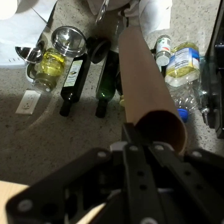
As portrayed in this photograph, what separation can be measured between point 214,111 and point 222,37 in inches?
8.54

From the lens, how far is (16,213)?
0.258 feet

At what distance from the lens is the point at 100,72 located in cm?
87.0

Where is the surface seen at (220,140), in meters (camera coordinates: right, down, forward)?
(0.300, 0.078, 0.665)

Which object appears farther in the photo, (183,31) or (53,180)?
(183,31)

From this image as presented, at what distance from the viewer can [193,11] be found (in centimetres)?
68.8

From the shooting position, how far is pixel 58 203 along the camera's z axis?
8.7 cm

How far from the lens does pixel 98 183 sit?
0.12 m

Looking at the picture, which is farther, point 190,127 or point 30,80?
point 30,80

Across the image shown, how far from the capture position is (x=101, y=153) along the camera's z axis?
12.0 centimetres

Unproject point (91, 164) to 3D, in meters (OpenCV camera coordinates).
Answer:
(-0.010, 0.026, 0.111)

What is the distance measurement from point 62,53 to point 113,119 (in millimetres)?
329

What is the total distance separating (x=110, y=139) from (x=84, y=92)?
0.708ft

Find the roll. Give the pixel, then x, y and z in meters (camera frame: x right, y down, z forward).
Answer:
(144, 80), at (0.027, -0.026, 0.196)

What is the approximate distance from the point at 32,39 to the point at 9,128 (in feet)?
1.17

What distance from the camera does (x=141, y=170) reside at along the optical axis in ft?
0.33

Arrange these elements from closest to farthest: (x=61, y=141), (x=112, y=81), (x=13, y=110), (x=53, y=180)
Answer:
(x=53, y=180), (x=61, y=141), (x=112, y=81), (x=13, y=110)

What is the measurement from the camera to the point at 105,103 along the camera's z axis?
725 mm
